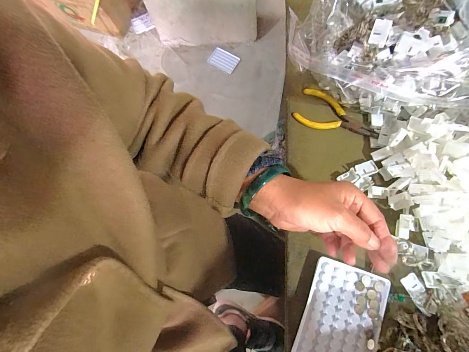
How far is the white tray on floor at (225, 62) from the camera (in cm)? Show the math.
Opposite edges: (211, 53), (236, 67)
True span across the line of sight ≈ 13.5 cm
Span in pixels = √((236 − 211)² + (67 − 53)²) = 29 px
Focal length ≈ 260 px
Distance from the camera = focal length × true span / span in pixels = 260 × 13.5 / 29 = 121.0 cm
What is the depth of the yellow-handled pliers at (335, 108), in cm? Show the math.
Opposite edges: (291, 113), (378, 136)
True span across the line of sight ≈ 13.3 cm
Span in pixels = √((378 − 291)² + (136 − 113)²) = 90 px
Distance from the camera = focal length × true span / span in pixels = 260 × 13.3 / 90 = 38.4 cm
